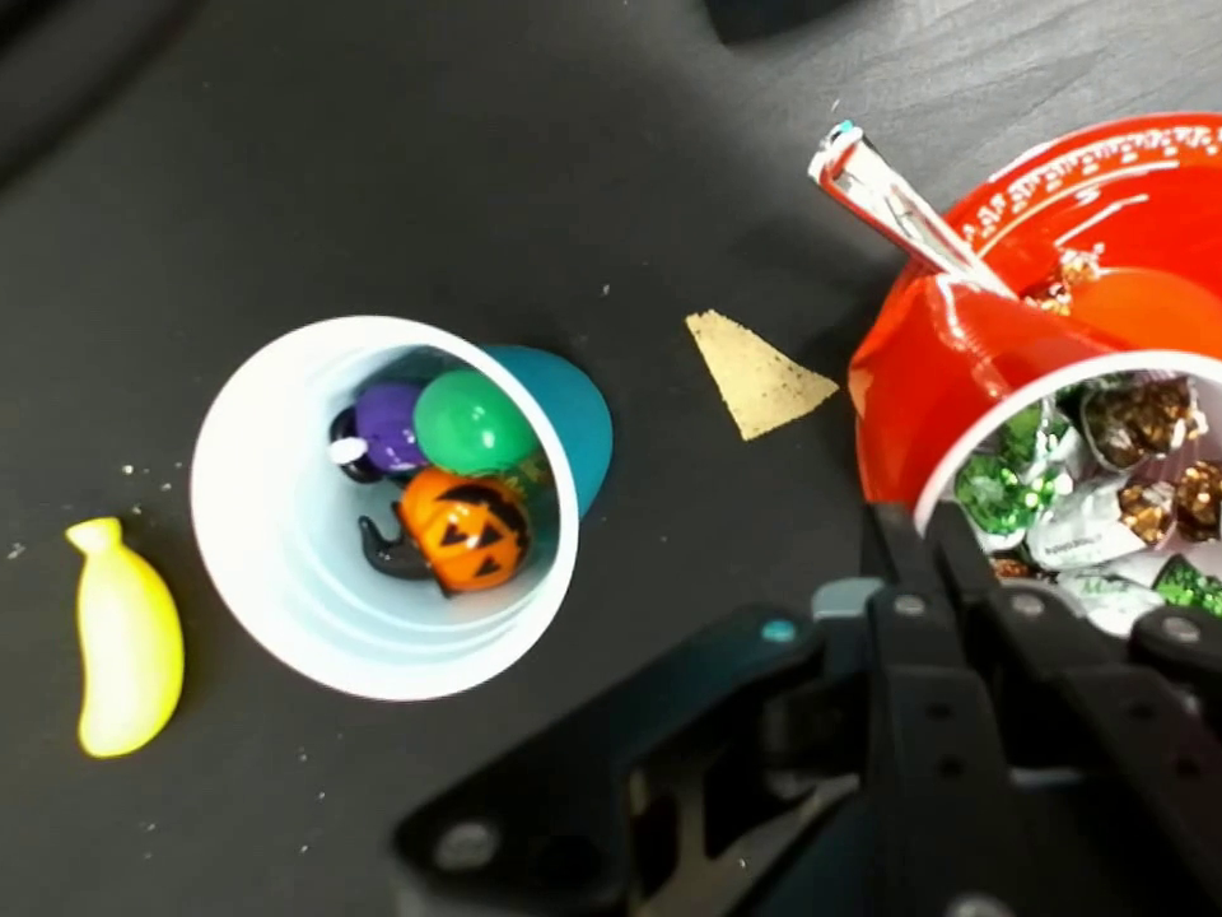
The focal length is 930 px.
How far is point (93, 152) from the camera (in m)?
0.342
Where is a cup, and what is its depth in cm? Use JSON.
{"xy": [395, 641], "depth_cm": 25.7}
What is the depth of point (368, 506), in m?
0.285
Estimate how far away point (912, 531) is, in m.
0.155
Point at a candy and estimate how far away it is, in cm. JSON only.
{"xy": [1108, 524], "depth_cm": 18.7}
